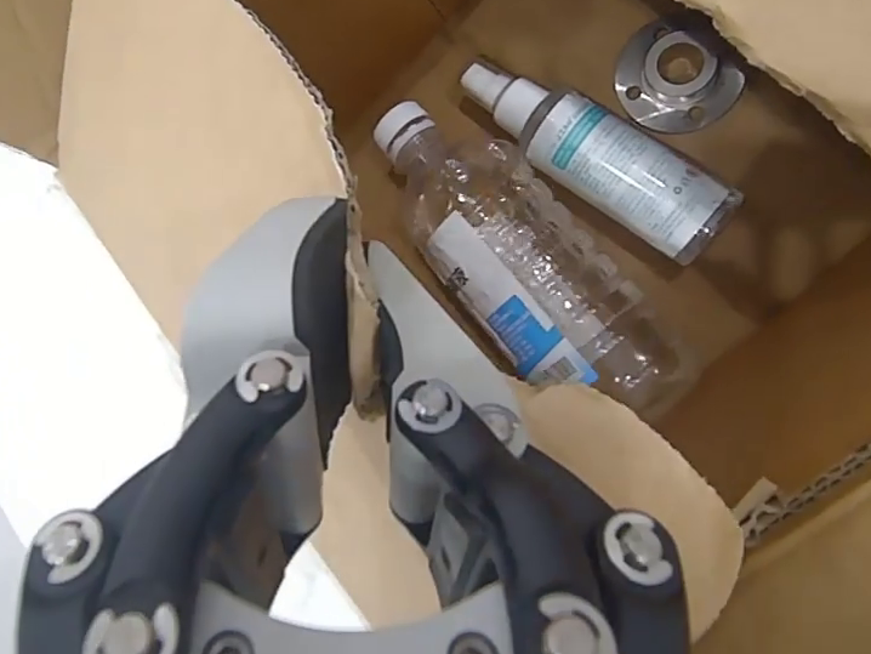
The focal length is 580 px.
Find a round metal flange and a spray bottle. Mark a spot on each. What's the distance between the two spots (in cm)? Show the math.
Round metal flange: pixel (681, 74), depth: about 26.5 cm
Spray bottle: pixel (621, 163), depth: about 25.4 cm
Difference in the image plane: about 5.5 cm
Depth difference = 26.5 - 25.4 = 1.1 cm
Total distance = sqrt(difference in the image plane^2 + depth difference^2) = sqrt(5.5^2 + 1.1^2) = 5.6 cm
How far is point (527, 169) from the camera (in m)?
0.287
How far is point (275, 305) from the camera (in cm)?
9.7
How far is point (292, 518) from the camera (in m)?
0.091
